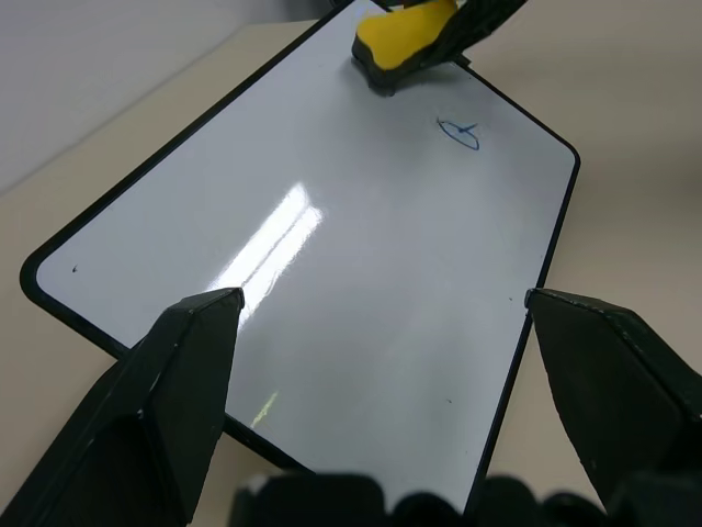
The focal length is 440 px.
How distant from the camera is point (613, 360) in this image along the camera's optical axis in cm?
7.2

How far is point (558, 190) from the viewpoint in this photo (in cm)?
27.6

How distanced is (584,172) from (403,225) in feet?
0.556

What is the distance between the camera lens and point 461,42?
0.733ft

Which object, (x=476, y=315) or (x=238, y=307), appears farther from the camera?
(x=476, y=315)

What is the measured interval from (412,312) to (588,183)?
183 mm

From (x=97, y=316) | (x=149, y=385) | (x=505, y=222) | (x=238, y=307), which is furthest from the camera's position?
(x=505, y=222)

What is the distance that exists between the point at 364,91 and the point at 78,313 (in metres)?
0.182

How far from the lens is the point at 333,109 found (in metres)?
0.226

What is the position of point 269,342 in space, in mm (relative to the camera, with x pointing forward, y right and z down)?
(164, -31, 29)

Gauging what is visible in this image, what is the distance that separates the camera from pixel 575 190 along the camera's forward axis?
0.289 m

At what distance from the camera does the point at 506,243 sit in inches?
9.27

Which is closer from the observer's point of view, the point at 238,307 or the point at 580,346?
the point at 580,346

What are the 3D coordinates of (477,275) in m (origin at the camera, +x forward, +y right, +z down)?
(0.218, 0.063, 0.005)

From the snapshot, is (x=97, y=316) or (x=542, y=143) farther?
(x=542, y=143)

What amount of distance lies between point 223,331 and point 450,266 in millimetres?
145

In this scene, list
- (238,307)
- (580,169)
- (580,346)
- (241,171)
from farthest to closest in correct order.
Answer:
(580,169)
(241,171)
(238,307)
(580,346)

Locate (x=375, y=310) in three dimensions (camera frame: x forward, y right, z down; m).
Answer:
(0.189, 0.010, 0.019)

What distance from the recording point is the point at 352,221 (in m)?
0.202

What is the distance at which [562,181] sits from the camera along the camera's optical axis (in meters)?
0.281

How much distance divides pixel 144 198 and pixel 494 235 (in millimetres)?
172

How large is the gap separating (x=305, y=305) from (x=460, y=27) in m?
0.164

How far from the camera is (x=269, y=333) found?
0.541 feet
